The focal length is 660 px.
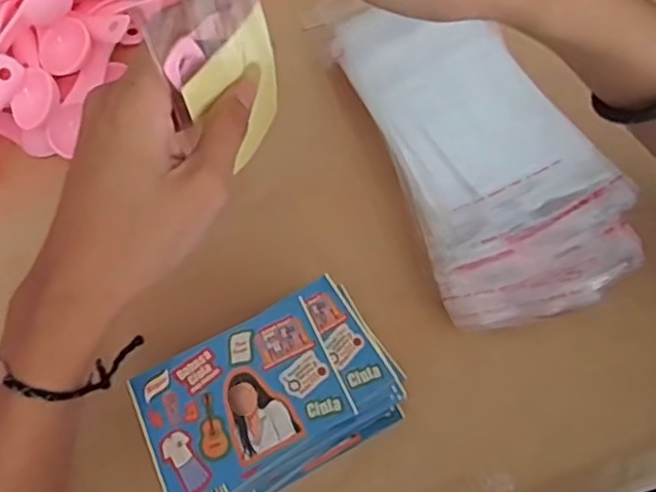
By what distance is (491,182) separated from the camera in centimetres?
36.7

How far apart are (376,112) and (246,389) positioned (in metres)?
0.17

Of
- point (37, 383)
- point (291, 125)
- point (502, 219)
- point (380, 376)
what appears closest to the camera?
point (37, 383)

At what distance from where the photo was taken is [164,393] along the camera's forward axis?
1.049 ft

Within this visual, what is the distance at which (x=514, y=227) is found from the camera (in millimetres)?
359

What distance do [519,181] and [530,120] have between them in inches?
1.53

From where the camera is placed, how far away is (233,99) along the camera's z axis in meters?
0.29

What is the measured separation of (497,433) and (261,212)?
169 mm

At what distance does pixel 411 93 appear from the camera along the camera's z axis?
382 millimetres

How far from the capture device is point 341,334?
0.33 m

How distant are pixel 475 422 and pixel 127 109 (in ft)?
0.75

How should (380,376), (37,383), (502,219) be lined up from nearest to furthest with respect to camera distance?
1. (37,383)
2. (380,376)
3. (502,219)

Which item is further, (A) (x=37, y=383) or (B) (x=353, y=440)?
(B) (x=353, y=440)

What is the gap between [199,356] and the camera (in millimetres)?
326

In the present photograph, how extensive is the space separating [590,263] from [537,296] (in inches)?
1.35

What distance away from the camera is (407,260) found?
37.1 centimetres

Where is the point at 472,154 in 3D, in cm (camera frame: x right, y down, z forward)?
(8.1, -5.3, 37.3)

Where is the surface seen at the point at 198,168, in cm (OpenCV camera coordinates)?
(-5.4, -3.3, 27.0)

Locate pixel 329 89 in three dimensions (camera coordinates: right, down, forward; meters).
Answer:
(0.000, -0.100, 0.410)

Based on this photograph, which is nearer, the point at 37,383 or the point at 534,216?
the point at 37,383

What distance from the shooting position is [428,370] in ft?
1.16

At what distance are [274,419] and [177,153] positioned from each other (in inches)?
5.12

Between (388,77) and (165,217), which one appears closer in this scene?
(165,217)
